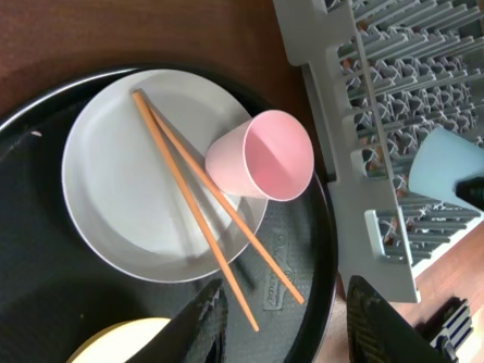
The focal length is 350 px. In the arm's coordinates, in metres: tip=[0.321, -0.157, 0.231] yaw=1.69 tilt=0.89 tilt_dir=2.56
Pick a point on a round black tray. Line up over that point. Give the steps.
Round black tray: at (34, 295)
Spot straight below the gripper: (107, 253)
Error right in the image ≈ -0.042 m
Error up in the image ≈ -0.030 m
Image right, in the arm's axes = (cos(yaw), sin(yaw)) = (cos(1.69), sin(1.69)) = (-0.119, 0.993)
Image up, in the arm's axes = (-sin(yaw), cos(yaw)) = (-0.993, -0.119)
Move = error right · image right + error up · image up = -0.042 · (-0.119, 0.993) + (-0.030) · (-0.993, -0.119) = (0.035, -0.038) m
Target = tip + move = (0.321, -0.157) + (0.035, -0.038) = (0.356, -0.195) m
Distance to move = √(0.035² + (-0.038)²) = 0.052 m
Already lined up (within 0.02 m)? 0.052 ≥ 0.02, so no
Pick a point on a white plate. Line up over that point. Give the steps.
White plate: at (131, 214)
Spot straight below the gripper: (107, 253)
Error right in the image ≈ 0.020 m
Error up in the image ≈ 0.031 m
Image right, in the arm's axes = (cos(yaw), sin(yaw)) = (cos(1.69), sin(1.69)) = (-0.119, 0.993)
Image up, in the arm's axes = (-sin(yaw), cos(yaw)) = (-0.993, -0.119)
Move = error right · image right + error up · image up = 0.020 · (-0.119, 0.993) + 0.031 · (-0.993, -0.119) = (-0.033, 0.016) m
Target = tip + move = (0.321, -0.157) + (-0.033, 0.016) = (0.288, -0.141) m
Distance to move = √((-0.033)² + 0.016²) = 0.037 m
Already lined up (within 0.02 m)? 0.037 ≥ 0.02, so no
